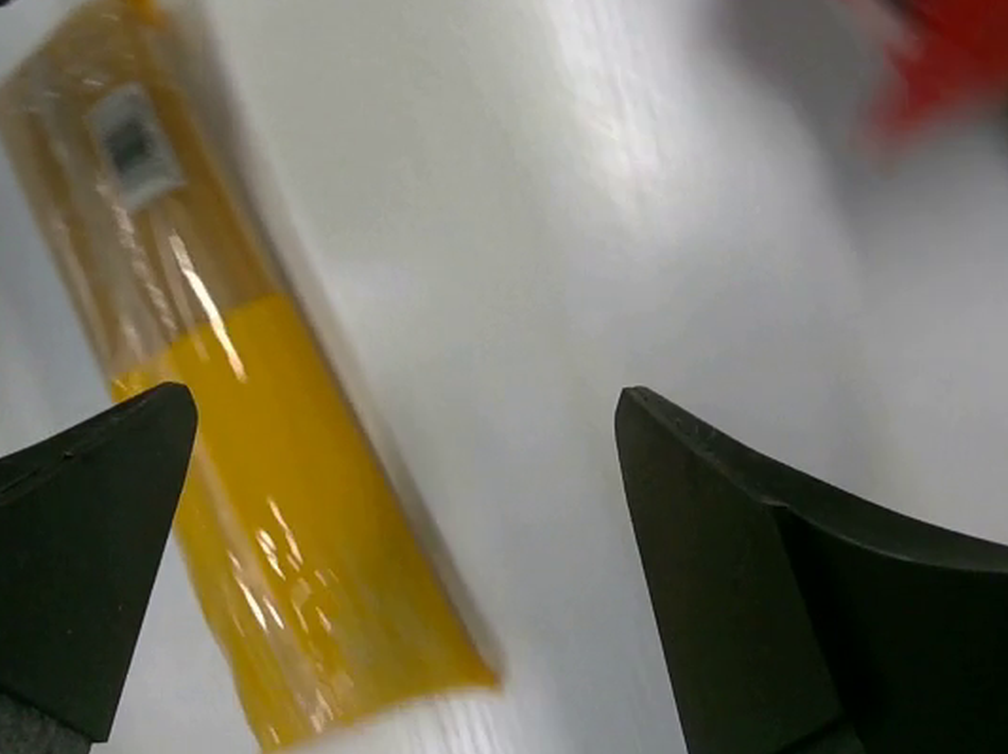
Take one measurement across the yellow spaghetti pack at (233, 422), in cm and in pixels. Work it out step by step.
Actual span ~ 25.4 cm
Endpoints: (45, 45), (377, 711)
Apparent span = sqrt((377 - 45)**2 + (711 - 45)**2) = 744 px
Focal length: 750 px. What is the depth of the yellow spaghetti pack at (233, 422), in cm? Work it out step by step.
Distance from the camera = focal length * actual span / apparent span = 750 * 25.4 / 744 = 25.6 cm
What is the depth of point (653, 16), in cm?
22.4
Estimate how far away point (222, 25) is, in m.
0.27
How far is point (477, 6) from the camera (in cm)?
24.0
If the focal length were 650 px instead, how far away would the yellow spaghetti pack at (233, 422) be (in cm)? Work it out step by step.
Distance from the camera = focal length * actual span / apparent span = 650 * 25.4 / 744 = 22.2 cm
